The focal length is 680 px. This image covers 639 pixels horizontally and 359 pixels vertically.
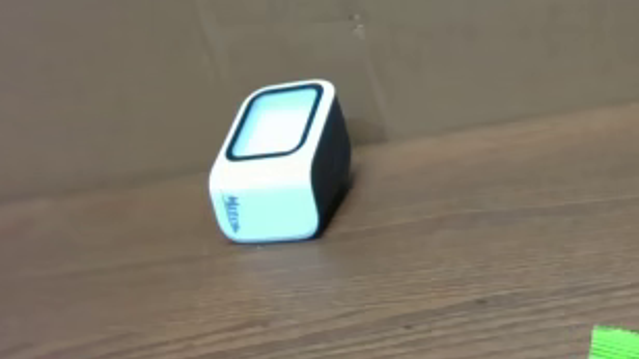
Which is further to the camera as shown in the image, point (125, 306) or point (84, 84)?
point (84, 84)

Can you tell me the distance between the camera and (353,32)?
0.626m

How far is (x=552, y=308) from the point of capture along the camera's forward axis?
375mm

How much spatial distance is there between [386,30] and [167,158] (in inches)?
11.28

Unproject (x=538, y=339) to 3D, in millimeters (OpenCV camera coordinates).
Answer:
(120, 88, 358)

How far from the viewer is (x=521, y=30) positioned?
1.896 ft

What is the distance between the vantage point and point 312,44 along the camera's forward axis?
64.3 cm

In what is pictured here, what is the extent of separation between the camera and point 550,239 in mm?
435

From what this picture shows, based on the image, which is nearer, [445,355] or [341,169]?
[445,355]

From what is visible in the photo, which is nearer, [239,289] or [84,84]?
[239,289]

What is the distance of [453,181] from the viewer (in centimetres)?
54.9

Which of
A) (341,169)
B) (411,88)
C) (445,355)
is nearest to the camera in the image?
(445,355)

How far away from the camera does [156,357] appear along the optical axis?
461 millimetres

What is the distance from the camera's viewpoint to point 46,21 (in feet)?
2.346

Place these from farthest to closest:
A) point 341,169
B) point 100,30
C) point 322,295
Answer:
1. point 100,30
2. point 341,169
3. point 322,295

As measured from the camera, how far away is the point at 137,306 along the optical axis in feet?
1.737

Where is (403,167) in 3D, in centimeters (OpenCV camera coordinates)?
(7.7, -1.1, 60.1)

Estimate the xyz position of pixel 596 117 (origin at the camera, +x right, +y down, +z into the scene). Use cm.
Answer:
(24.6, -5.5, 56.8)

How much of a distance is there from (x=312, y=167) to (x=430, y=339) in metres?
0.180

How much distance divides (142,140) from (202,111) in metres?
0.083

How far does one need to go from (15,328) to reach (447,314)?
13.54 inches

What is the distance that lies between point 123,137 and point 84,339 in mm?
294

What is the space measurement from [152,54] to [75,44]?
0.082 meters
